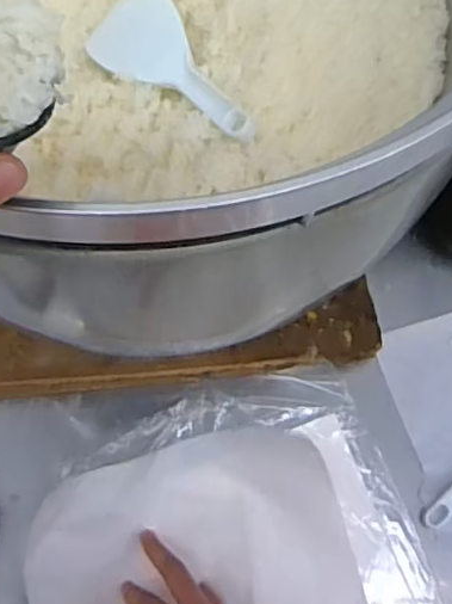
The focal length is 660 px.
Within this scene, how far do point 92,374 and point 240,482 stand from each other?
0.16 meters

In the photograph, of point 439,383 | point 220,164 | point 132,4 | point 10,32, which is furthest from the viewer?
point 439,383

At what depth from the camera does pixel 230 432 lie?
61.2cm

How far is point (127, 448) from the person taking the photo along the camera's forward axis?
23.45 inches

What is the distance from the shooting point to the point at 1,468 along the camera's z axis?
1.990ft

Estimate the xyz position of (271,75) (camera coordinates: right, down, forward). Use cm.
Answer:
(2.8, -13.9, 40.1)

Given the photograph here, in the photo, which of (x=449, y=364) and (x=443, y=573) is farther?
(x=449, y=364)

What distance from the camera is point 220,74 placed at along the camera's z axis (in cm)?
42.7

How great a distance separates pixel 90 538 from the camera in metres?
0.56

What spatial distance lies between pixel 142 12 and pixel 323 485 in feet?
1.36

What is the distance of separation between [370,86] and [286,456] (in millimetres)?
333

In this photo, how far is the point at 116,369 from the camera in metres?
0.60

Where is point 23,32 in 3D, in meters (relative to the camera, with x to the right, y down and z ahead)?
(-0.069, -0.092, 0.219)

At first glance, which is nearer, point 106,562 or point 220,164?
point 220,164

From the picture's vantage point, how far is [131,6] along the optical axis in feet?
1.53

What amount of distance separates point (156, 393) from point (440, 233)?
326 mm

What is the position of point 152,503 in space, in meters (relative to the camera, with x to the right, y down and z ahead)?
(-0.064, 0.173, 0.584)

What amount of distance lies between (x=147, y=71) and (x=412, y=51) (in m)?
0.18

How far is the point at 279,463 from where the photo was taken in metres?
0.60

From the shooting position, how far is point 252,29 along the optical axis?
0.42m

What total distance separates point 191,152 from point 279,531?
0.35m

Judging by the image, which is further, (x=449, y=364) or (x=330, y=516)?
(x=449, y=364)

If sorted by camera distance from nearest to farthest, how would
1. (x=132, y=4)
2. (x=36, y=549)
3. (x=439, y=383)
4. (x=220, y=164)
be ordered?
(x=220, y=164) → (x=132, y=4) → (x=36, y=549) → (x=439, y=383)
